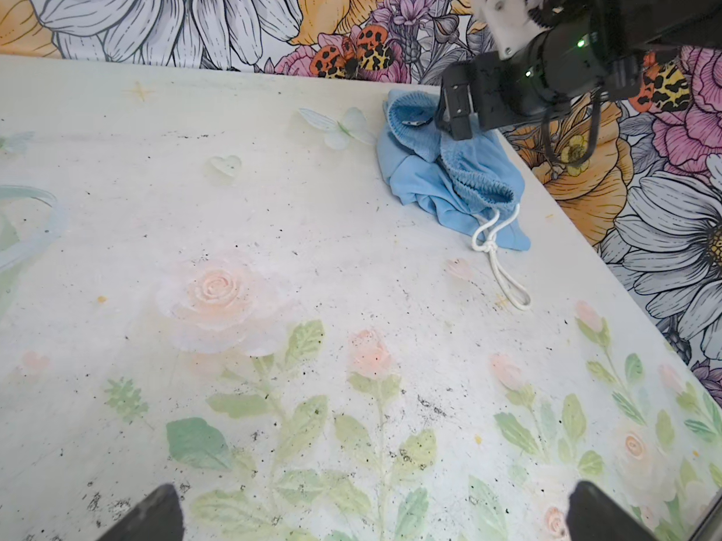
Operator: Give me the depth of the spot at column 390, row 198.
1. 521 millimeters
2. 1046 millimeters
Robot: 1
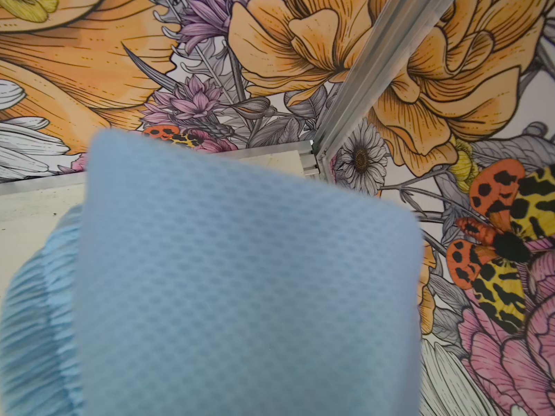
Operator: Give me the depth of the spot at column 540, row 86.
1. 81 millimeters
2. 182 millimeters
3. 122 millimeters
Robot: 2
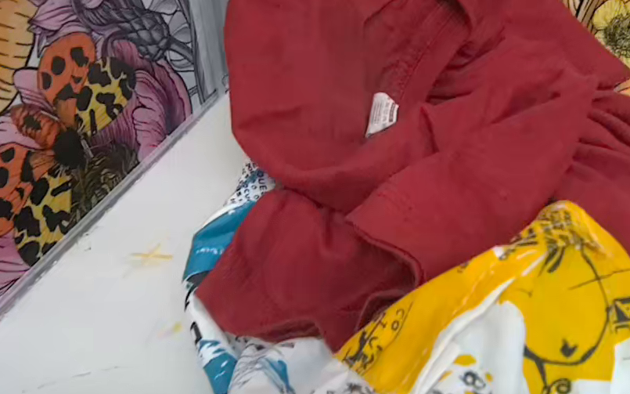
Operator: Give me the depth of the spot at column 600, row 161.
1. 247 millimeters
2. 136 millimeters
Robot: 1
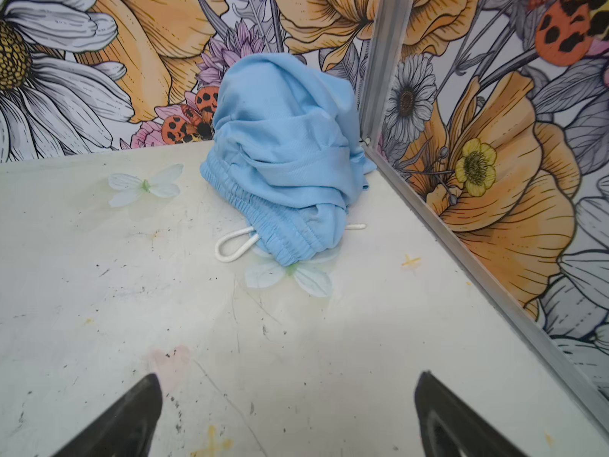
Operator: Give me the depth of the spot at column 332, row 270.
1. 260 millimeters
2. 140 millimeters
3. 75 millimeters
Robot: 1
